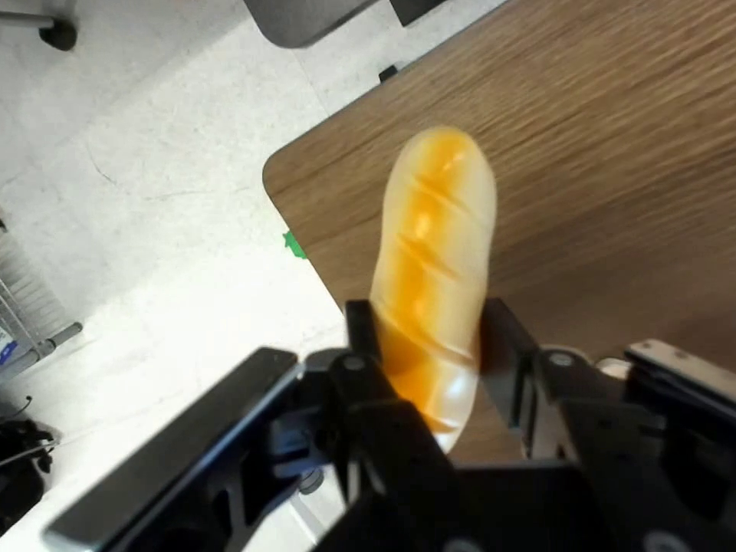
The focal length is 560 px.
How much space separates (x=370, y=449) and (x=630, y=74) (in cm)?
23.1

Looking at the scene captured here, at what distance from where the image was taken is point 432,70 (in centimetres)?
27.1

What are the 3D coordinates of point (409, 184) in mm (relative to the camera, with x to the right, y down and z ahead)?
(12, -26, 159)

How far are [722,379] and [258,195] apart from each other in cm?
104.0

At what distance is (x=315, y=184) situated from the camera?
305mm

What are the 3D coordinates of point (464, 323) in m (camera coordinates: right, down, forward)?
(0.026, 0.013, 0.156)

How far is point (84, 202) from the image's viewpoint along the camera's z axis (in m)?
1.206

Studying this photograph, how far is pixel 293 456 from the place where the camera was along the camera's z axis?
118mm

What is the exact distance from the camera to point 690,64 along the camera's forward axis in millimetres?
248

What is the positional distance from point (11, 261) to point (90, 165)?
36.1 centimetres

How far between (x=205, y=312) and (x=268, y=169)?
3.225 feet

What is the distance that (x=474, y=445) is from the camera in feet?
1.121

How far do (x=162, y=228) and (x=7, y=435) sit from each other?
2.625 feet

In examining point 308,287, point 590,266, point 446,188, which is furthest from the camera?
point 308,287

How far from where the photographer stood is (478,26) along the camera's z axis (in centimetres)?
25.9

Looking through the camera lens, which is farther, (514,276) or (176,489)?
(514,276)

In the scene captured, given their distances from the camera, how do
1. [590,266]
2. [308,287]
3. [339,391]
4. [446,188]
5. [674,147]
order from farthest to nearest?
[308,287] > [590,266] > [674,147] > [446,188] > [339,391]

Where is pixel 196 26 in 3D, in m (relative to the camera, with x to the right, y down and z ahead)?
(-0.312, -0.454, 1.010)

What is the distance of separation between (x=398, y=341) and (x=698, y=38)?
0.645 ft

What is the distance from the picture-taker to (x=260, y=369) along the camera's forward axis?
0.118 meters

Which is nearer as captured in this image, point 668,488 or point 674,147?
point 668,488

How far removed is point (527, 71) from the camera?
26.2cm
